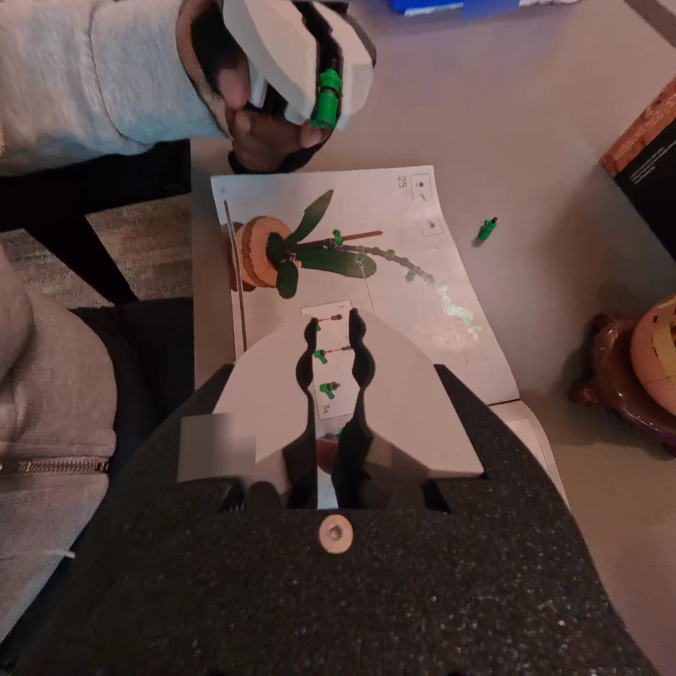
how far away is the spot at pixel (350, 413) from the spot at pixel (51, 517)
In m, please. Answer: It comes to 0.184 m.
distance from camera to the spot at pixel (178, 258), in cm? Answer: I'd say 104.4 cm.
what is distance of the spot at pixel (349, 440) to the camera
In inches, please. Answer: Close to 6.5 in.
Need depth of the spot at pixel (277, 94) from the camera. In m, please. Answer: Depth: 0.155 m.
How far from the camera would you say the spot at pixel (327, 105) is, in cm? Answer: Approximately 10.0 cm.
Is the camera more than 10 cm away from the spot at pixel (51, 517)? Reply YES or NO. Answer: YES
